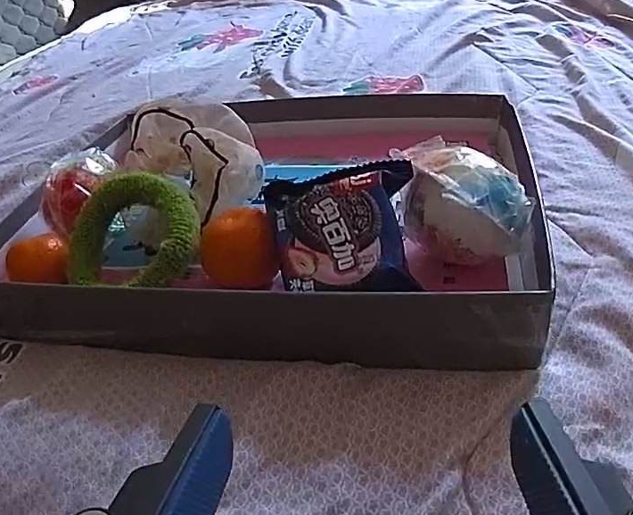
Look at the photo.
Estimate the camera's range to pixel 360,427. around 18.6cm
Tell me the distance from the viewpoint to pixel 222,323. around 21.7cm
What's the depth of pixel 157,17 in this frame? around 84.4cm
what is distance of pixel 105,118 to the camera around 50.5cm
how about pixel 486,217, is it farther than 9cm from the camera yes
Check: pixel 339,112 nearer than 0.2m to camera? no
